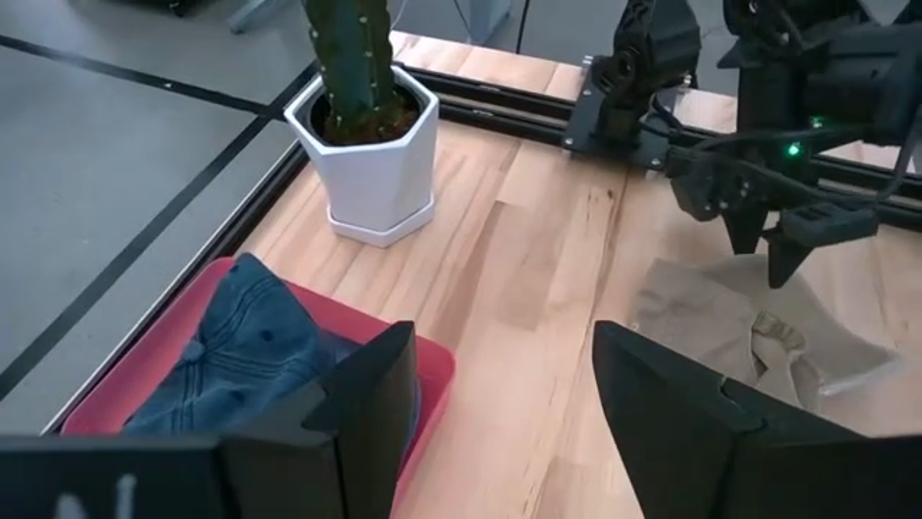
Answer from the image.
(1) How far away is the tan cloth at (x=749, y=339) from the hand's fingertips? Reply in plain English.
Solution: Approximately 41.9 centimeters.
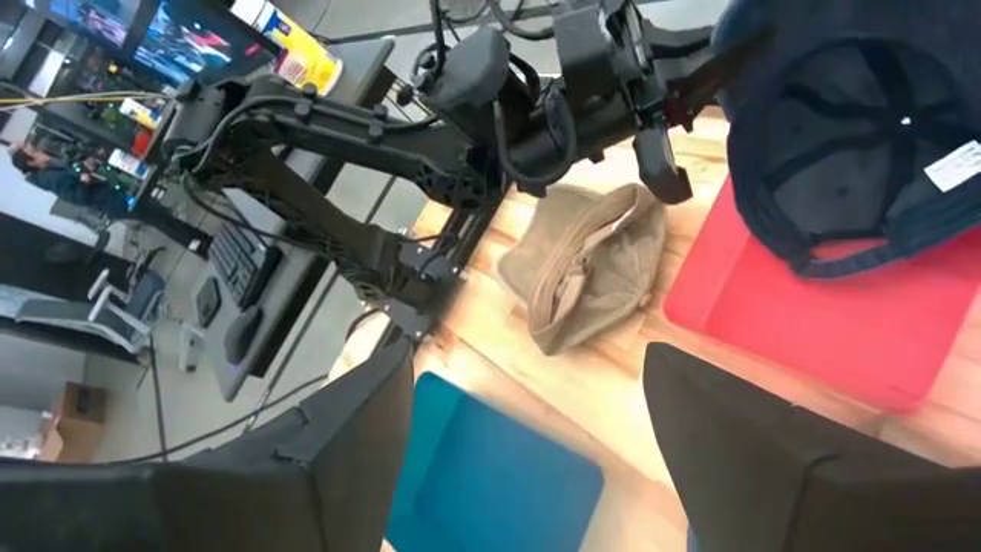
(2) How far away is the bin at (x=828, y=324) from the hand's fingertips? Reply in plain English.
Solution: Approximately 40.0 centimeters.
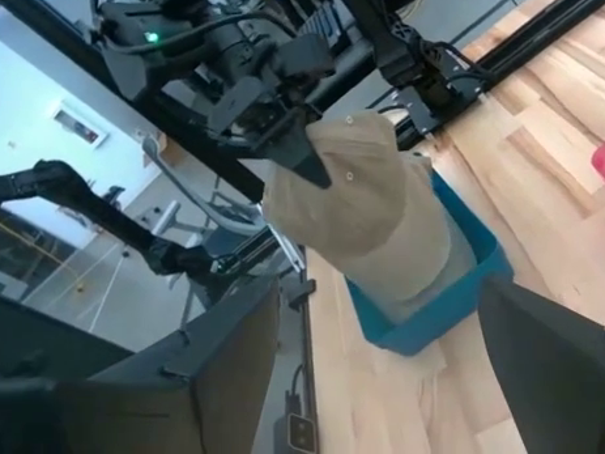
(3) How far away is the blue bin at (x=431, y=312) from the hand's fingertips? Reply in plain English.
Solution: Approximately 38.7 centimeters.
